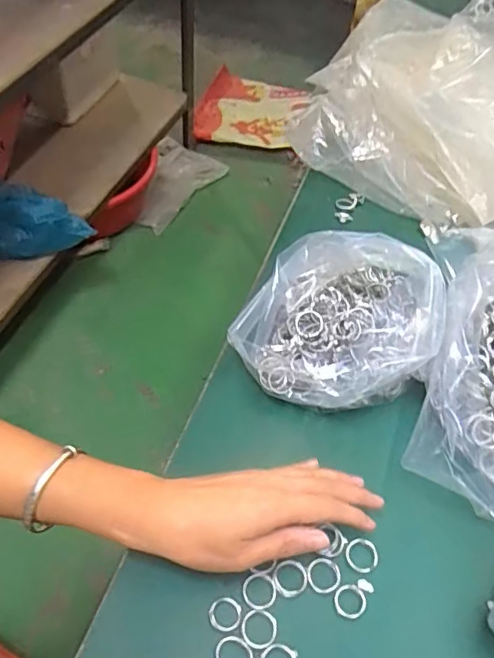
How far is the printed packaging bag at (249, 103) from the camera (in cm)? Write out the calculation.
Edges: (194, 114), (290, 142)
Actual span: about 32.3 cm
Span in the image = sqrt((290 - 194)^2 + (142 - 114)^2) = 100 px
Focal length: about 550 px
Depth = focal length * actual span / span in the image = 550 * 32.3 / 100 = 177.7 cm
